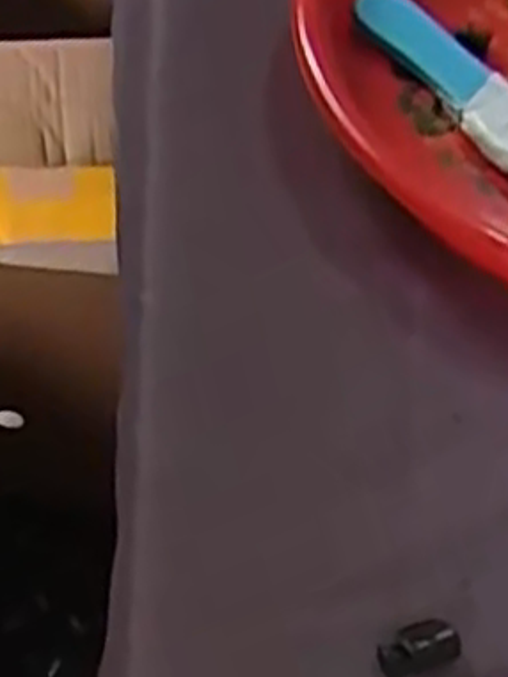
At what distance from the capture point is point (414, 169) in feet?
1.39

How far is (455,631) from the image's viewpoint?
1.039 feet

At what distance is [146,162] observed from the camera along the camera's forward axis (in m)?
0.44

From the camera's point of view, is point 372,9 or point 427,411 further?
point 372,9

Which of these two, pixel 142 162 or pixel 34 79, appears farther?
pixel 34 79

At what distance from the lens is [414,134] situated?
0.44 metres

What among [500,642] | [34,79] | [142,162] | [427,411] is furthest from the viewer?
[34,79]

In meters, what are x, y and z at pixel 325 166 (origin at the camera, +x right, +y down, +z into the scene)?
(0.024, -0.058, 0.418)

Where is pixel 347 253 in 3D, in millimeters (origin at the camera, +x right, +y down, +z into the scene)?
(30, -27, 400)

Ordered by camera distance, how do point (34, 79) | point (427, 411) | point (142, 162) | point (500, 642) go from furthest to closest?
point (34, 79) > point (142, 162) > point (427, 411) > point (500, 642)

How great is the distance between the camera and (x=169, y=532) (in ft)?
1.11

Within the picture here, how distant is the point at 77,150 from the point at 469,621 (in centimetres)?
74.0

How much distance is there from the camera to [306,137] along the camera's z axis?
425mm

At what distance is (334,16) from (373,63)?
0.076 feet

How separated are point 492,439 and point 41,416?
0.48m

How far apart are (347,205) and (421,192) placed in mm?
25

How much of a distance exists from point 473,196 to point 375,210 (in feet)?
0.11

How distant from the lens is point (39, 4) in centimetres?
122.2

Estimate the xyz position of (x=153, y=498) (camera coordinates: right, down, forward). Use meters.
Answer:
(-0.029, 0.046, 0.343)

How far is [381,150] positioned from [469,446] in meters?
0.12

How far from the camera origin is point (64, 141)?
0.99 m

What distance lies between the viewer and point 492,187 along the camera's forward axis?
1.391ft

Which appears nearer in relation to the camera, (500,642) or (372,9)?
(500,642)
